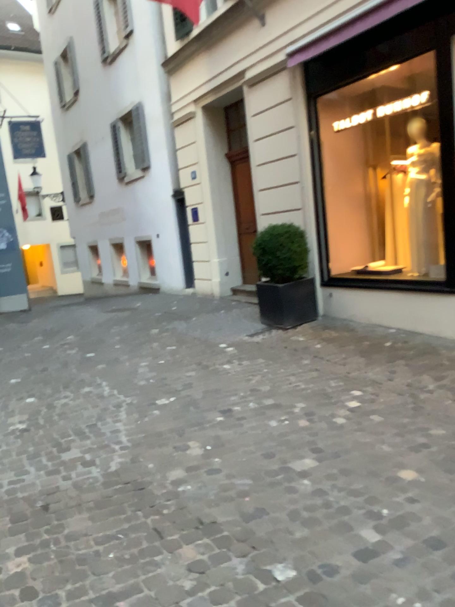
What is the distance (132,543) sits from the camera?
231 cm

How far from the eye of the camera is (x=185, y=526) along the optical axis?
243cm

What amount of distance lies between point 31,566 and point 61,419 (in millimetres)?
1756

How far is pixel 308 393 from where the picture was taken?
4.26 meters

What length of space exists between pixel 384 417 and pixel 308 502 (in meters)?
1.34

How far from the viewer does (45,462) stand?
3.16 m

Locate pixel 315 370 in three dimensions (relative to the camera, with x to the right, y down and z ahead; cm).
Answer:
(88, 73, 494)

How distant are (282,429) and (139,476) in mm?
1095

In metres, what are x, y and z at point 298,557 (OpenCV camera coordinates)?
(0.31, 1.13, 2.17)

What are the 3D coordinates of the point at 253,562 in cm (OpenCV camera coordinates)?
(12, 115, 215)

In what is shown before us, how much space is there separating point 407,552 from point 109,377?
3.43 m

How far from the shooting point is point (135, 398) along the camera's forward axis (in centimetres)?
431

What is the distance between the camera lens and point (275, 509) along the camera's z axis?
2539 millimetres

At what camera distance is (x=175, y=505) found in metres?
2.62

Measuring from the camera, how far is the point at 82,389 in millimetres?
4609

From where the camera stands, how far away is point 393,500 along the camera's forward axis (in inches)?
102
